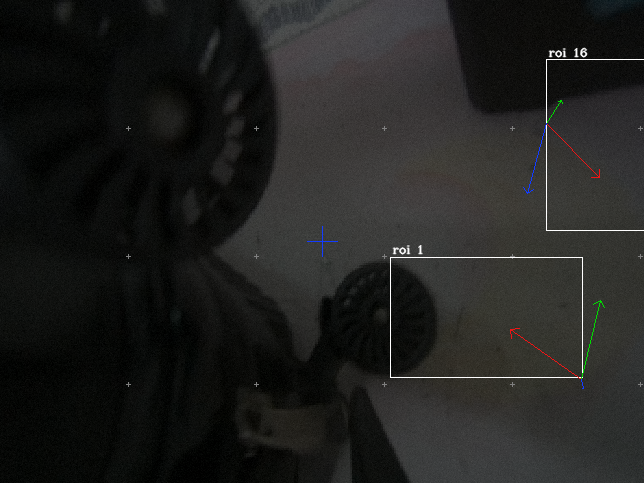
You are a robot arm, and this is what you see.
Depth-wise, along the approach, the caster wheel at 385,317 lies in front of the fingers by 2.4 inches.
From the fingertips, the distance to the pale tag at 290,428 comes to 0.9 inches.
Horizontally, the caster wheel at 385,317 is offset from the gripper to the right.
